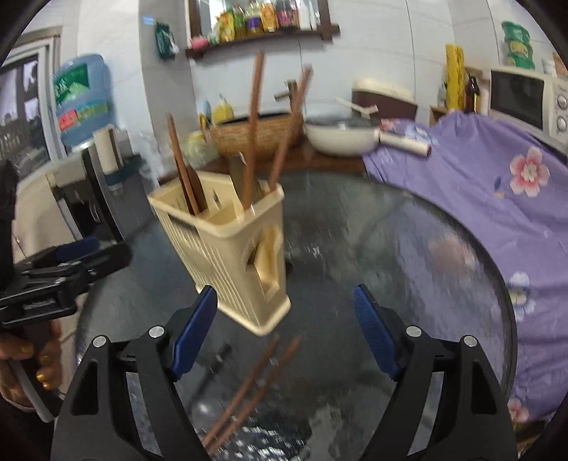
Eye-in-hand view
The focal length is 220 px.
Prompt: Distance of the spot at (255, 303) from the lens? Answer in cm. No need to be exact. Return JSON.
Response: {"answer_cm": 20}

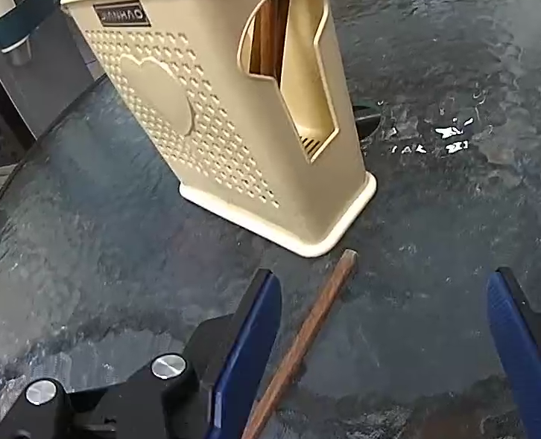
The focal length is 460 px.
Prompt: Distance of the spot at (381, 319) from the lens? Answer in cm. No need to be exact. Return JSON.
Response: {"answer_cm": 20}

